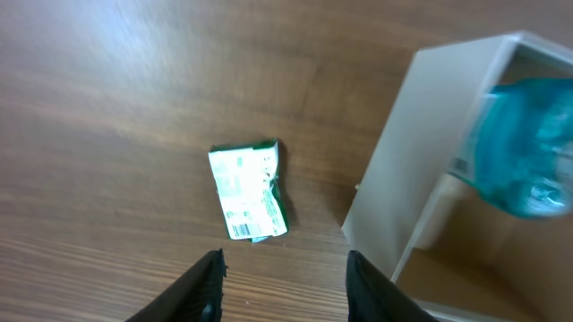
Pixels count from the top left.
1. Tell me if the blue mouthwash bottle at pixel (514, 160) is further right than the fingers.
Yes.
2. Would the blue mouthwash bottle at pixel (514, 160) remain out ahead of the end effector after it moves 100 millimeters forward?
No.
